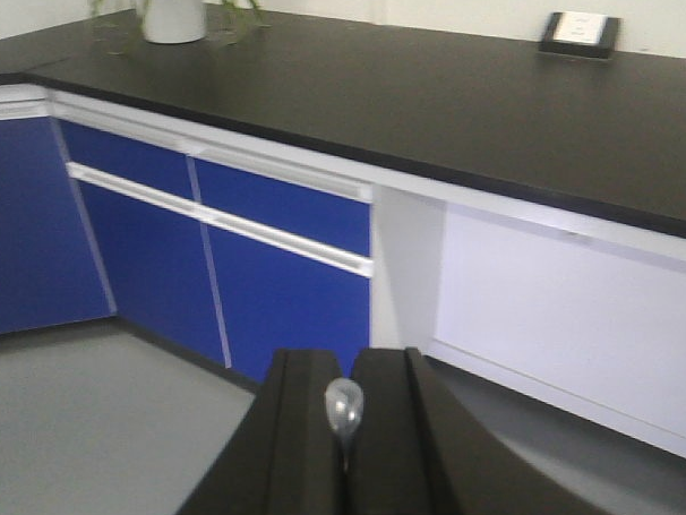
sensor-to-point at column 663, row 473 distance (m)	1.187
sensor-to-point at column 172, row 477 distance (m)	1.181
sensor-to-point at column 658, row 466 distance (m)	1.203
sensor-to-point at column 392, row 67 distance (m)	1.120
